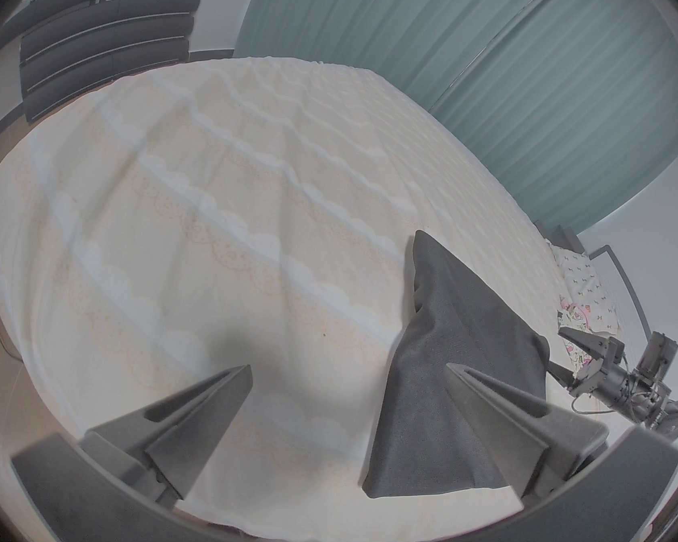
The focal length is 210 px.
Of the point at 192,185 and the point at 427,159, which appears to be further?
the point at 427,159

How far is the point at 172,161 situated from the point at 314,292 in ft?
0.489

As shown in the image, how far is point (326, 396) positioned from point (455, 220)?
314mm

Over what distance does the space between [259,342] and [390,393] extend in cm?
8.7

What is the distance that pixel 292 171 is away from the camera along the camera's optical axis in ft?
0.581

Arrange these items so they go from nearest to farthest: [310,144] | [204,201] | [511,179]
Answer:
[204,201]
[310,144]
[511,179]

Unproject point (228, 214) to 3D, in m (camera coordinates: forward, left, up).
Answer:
(0.129, 0.075, 0.038)

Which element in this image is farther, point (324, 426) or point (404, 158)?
point (404, 158)

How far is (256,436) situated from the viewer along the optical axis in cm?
8.3

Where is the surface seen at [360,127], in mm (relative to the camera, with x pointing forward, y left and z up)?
(297, -33, 234)

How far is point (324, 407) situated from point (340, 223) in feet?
0.447

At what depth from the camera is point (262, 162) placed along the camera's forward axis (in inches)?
6.52

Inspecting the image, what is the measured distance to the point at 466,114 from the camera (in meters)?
1.041

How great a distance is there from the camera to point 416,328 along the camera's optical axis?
149 millimetres

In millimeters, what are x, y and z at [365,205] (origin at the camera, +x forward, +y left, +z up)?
(202, -26, 65)

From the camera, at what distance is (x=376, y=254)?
0.579 feet

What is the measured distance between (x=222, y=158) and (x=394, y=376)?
21.3cm

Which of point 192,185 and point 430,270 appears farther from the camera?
point 430,270

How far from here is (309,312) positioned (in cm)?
12.6

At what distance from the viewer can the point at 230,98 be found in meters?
0.187

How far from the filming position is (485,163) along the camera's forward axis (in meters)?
1.220

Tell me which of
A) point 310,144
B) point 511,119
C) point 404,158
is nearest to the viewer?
point 310,144

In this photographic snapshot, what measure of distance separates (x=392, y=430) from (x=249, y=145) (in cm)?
25.3
